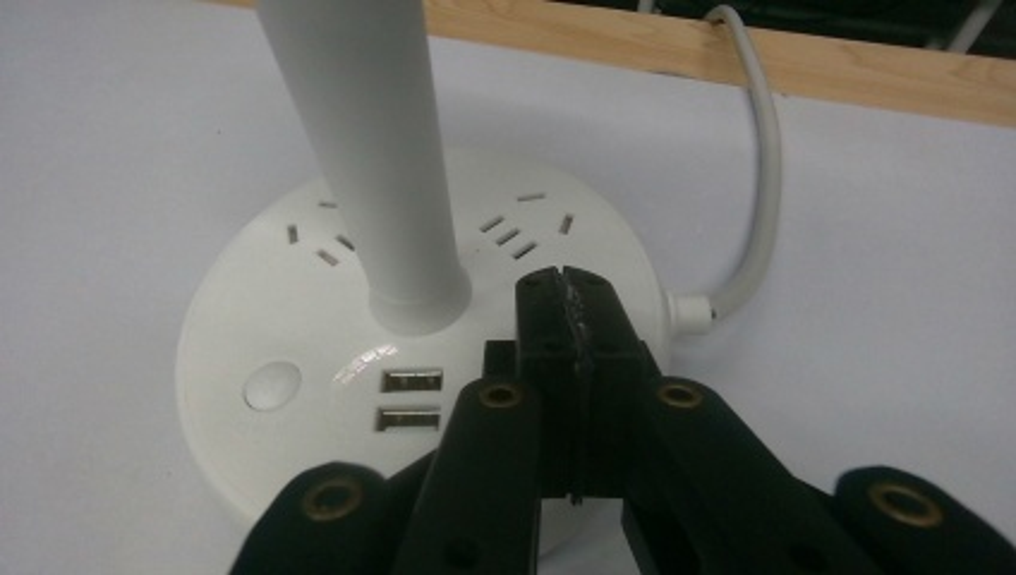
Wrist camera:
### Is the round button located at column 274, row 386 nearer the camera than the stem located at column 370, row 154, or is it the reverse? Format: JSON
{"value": "stem"}

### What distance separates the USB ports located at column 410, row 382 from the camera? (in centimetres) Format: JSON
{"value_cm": 11.2}

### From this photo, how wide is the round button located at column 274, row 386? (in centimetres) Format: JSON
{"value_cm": 1.3}

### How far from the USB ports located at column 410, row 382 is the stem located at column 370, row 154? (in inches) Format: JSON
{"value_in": 2.0}

